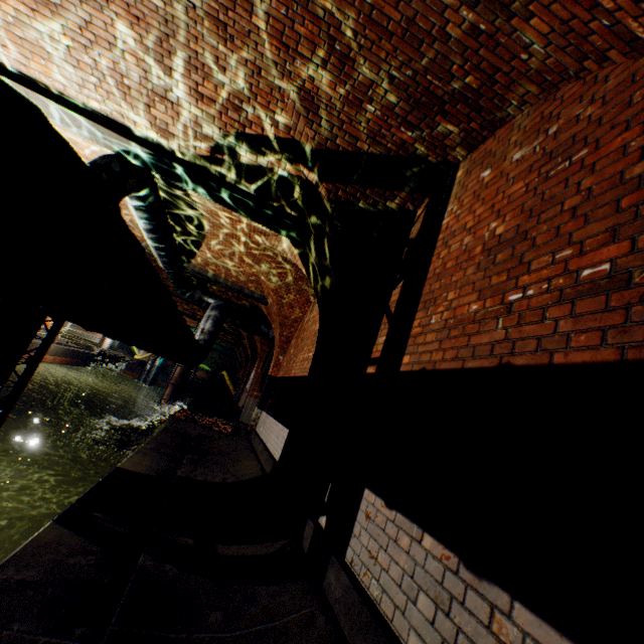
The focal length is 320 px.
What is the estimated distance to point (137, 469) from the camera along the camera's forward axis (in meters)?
4.88

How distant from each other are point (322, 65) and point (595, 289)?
3136 millimetres

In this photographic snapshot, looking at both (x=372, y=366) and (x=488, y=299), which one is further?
(x=372, y=366)

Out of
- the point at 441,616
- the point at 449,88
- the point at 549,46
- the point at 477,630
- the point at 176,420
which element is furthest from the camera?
the point at 176,420

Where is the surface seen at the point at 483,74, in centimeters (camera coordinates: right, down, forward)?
(134, -205, 267)

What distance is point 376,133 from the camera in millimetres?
3641

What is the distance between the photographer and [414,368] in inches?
109

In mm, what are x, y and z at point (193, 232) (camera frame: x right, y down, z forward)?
(-3219, -2234, 8078)

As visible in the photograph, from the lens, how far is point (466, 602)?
1.52 meters

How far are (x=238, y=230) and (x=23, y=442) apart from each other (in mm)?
19800

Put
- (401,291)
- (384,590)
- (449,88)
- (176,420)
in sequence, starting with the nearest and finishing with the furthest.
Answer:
1. (384,590)
2. (449,88)
3. (401,291)
4. (176,420)

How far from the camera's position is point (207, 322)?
991 centimetres

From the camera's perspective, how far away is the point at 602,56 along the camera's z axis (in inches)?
80.5

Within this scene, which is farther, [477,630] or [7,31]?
[7,31]

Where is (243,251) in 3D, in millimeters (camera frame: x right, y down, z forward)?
(-1987, -1785, 8102)

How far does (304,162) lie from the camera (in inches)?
167

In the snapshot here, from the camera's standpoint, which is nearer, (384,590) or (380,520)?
(384,590)

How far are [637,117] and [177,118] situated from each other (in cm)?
467

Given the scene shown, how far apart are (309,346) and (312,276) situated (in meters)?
1.85

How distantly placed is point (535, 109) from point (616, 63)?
2.19 ft

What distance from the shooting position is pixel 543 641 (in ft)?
3.91

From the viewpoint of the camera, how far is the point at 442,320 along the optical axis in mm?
2686

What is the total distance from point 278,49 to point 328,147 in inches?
41.7
